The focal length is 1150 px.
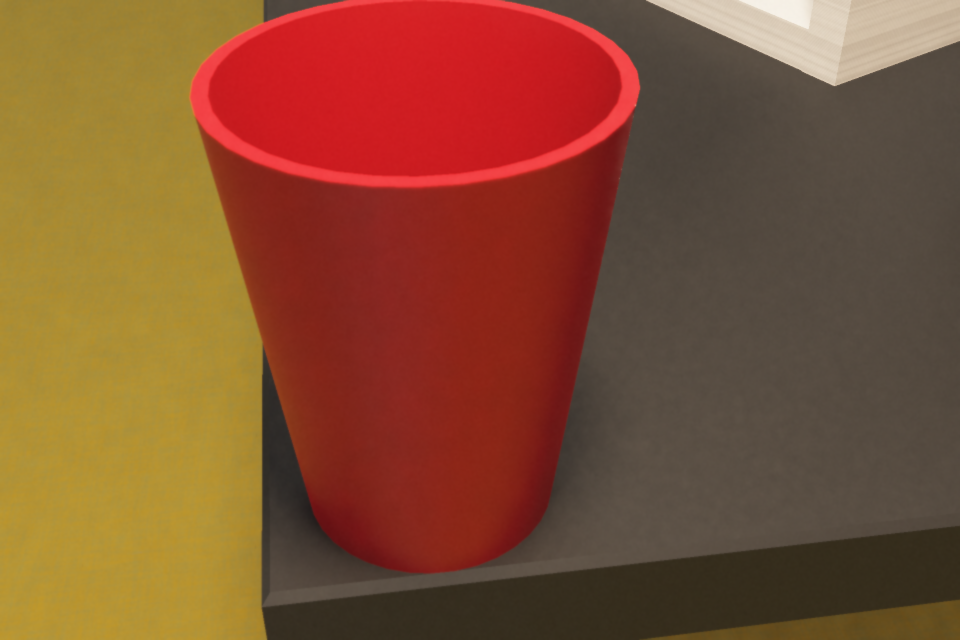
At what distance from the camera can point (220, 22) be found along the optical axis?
260.3 centimetres

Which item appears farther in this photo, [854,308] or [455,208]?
[854,308]

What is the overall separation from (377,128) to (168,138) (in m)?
2.005

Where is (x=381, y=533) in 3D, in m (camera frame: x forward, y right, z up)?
(0.235, -0.020, -0.044)

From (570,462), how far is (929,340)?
109 millimetres

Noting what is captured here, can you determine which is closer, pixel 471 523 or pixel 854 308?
pixel 471 523

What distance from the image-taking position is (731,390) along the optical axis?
29.1 centimetres

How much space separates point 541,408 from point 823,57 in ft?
0.885

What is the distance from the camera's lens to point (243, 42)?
0.715ft

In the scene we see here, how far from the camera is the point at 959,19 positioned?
462 mm

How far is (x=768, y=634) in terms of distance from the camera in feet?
4.036

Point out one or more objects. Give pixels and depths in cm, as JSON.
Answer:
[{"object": "cup", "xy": [424, 273], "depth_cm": 18.6}]

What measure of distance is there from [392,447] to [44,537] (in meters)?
1.251

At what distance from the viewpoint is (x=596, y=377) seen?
295 mm

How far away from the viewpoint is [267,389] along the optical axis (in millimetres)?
292

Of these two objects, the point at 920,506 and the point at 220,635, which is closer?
the point at 920,506

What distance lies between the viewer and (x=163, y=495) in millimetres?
1398

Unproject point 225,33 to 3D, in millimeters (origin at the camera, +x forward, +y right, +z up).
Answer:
(2552, -563, 634)
